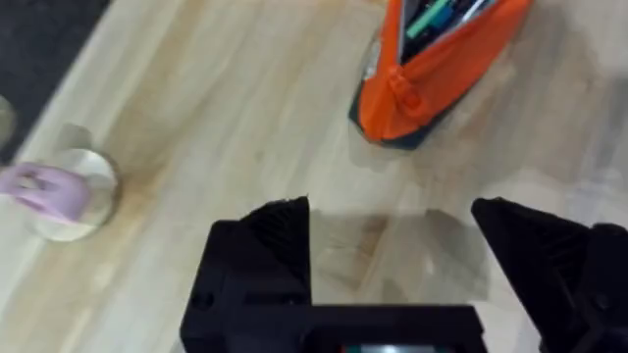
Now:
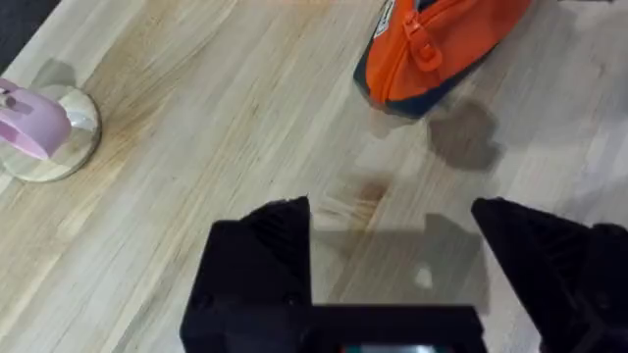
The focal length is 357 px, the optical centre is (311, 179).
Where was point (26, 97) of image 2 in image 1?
[51, 176]
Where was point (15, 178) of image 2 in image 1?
[47, 240]
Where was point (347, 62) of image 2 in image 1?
[342, 101]
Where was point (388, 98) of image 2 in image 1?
[382, 137]
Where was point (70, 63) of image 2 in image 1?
[85, 126]
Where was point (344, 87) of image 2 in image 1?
[341, 127]
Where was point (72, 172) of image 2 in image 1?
[96, 229]
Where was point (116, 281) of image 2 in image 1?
[146, 329]
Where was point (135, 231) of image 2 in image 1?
[159, 280]
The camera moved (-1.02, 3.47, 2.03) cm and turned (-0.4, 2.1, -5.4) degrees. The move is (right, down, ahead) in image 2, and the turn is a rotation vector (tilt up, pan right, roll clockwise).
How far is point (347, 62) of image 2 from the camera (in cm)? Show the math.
Same point in image 1: (342, 101)
Lens distortion: small
Without the rotation = (342, 101) rotated by (0.4, -2.1, 5.4) degrees = (336, 101)
Disparity in y = 101 - 62 = 39 px
Pixels from centre = 101 - 179 = -78 px
Depth = (focal length * move down - pixels from centre * move ahead) / disparity = (357 * 3.47 - (-78) * 2.03) / 39 = (1238.79 - (-158.34)) / 39 = 1397.13 / 39 = 35.8 cm
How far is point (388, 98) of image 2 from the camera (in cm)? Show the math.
Same point in image 1: (382, 137)
Lens distortion: small
Without the rotation = (382, 137) rotated by (0.4, -2.1, 5.4) degrees = (372, 141)
Disparity in y = 141 - 98 = 43 px
Pixels from centre = 141 - 179 = -38 px
Depth = (focal length * move down - pixels from centre * move ahead) / disparity = (357 * 3.47 - (-38) * 2.03) / 43 = (1238.79 - (-77.14)) / 43 = 1315.93 / 43 = 30.6 cm
